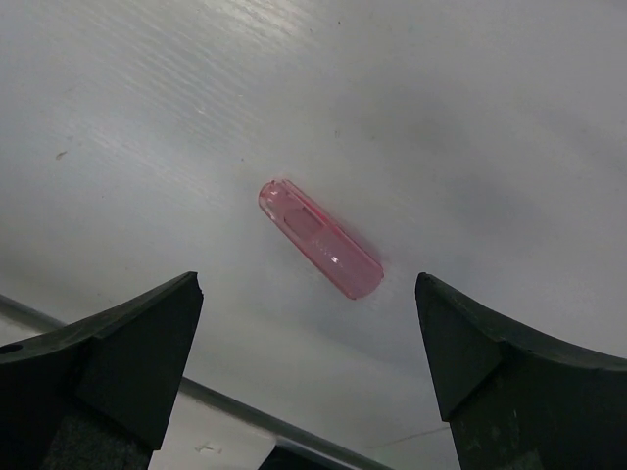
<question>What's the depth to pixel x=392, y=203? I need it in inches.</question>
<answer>8.4 in.</answer>
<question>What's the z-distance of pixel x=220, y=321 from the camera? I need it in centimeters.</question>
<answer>24.5 cm.</answer>
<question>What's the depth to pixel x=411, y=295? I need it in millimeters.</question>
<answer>235 mm.</answer>
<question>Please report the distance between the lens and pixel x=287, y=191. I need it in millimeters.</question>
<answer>206 mm.</answer>
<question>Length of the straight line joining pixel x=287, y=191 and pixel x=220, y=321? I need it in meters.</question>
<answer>0.099 m.</answer>
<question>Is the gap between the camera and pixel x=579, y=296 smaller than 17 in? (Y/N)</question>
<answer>Y.</answer>
